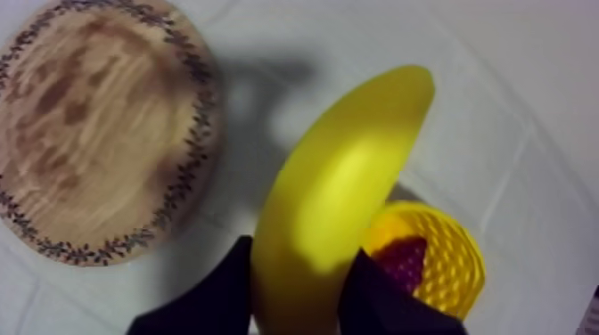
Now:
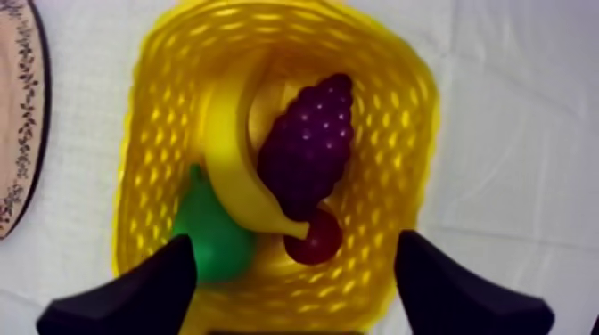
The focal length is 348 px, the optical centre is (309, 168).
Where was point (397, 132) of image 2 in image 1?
[450, 289]
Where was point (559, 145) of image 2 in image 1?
[526, 303]
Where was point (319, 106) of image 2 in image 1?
[412, 260]
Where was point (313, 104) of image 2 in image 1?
[409, 258]
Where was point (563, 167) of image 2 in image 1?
[524, 317]
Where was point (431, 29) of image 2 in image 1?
[481, 216]
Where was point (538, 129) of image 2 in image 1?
[517, 290]
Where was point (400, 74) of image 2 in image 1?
[468, 261]
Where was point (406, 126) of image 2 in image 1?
[457, 288]
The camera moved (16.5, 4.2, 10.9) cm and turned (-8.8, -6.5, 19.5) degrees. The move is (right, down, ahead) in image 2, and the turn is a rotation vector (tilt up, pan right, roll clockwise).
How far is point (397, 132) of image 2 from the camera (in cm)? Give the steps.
In image 1: (450, 289)
Lens distortion: too large to triangulate
Depth: about 23.6 cm
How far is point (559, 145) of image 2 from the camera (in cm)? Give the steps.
In image 1: (526, 303)
Lens distortion: too large to triangulate
Depth: about 33.6 cm
